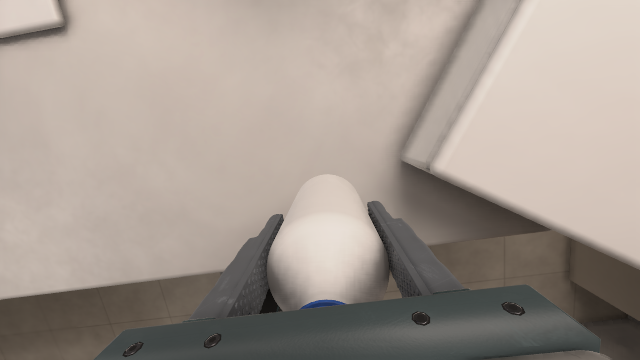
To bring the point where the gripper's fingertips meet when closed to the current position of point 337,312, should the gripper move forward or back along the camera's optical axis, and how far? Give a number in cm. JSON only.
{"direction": "back", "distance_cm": 13.6}

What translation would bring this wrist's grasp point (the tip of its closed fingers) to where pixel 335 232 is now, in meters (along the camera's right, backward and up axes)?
(0.003, 0.081, 0.008)

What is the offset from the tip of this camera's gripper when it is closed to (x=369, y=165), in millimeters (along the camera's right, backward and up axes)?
(87, -227, 63)

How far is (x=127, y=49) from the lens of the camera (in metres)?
0.404

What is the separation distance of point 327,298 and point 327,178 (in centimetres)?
14.9

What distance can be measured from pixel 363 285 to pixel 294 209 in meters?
0.074

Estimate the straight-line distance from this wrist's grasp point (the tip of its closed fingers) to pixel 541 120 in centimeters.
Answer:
28.1

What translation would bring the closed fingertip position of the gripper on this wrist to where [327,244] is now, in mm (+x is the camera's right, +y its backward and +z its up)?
(-2, 86, 3)

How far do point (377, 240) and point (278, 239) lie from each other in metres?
0.057

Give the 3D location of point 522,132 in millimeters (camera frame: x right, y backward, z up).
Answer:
(239, -272, 56)

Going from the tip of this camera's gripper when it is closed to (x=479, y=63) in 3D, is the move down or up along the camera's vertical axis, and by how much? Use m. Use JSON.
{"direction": "up", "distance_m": 0.181}

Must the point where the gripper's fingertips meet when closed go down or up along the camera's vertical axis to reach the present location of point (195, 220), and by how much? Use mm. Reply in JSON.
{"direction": "down", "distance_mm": 45}

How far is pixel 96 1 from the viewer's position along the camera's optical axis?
0.391m

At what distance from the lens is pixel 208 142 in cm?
43.2

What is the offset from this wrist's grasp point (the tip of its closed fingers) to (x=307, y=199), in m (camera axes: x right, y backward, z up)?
(-0.015, 0.032, 0.021)

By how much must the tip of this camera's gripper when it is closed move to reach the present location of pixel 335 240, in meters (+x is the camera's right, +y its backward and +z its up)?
(0.002, 0.084, 0.004)

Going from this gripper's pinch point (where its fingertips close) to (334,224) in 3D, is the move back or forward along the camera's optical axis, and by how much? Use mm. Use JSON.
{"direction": "back", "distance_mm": 78}

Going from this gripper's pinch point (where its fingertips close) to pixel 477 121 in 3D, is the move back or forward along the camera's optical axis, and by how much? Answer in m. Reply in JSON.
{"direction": "forward", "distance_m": 0.066}

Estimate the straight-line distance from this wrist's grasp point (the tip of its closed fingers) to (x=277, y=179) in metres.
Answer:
0.255

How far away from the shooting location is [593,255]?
1.154m
